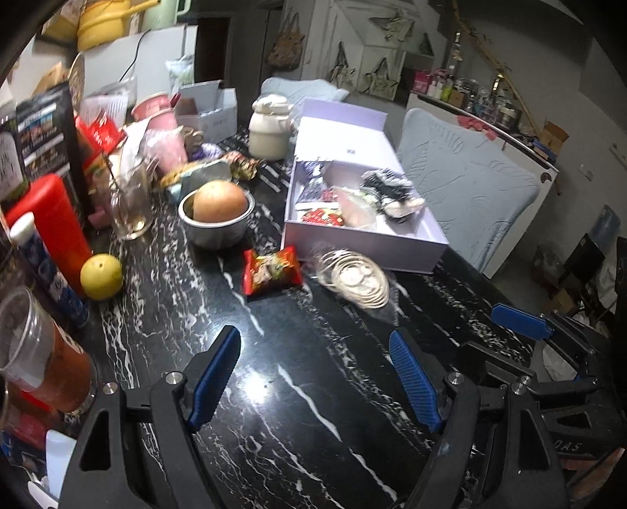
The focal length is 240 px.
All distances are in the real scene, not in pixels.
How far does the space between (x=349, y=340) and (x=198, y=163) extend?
1.206 ft

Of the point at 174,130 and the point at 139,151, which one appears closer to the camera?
the point at 139,151

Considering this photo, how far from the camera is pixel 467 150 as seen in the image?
0.526 m

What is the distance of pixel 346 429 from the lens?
0.570ft

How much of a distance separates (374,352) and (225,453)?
6.89 inches

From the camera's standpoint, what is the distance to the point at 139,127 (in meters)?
0.304

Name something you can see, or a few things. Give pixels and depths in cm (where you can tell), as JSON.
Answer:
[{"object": "glass mug", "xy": [131, 204]}, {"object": "red snack pack", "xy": [272, 270], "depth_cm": 25.6}, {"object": "cream jar", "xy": [270, 130], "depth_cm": 45.8}, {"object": "plastic cup", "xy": [42, 352]}, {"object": "lilac box", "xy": [364, 244], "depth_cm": 29.2}, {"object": "black-and-white plush", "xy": [392, 192], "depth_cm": 35.5}]

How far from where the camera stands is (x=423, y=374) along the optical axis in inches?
2.98

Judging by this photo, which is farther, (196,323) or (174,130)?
(174,130)

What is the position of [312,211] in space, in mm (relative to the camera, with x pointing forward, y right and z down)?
(378, 0, -86)

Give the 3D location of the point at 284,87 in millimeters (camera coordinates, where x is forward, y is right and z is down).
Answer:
(707, -103, -656)

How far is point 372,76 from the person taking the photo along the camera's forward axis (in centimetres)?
183.7

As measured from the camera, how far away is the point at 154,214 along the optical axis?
1.108 feet

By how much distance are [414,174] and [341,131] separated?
10.15 inches

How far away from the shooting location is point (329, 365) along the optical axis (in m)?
0.217

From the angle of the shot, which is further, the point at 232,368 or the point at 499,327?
the point at 499,327

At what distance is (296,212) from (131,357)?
31.3 cm

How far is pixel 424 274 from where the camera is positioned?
1.084 feet
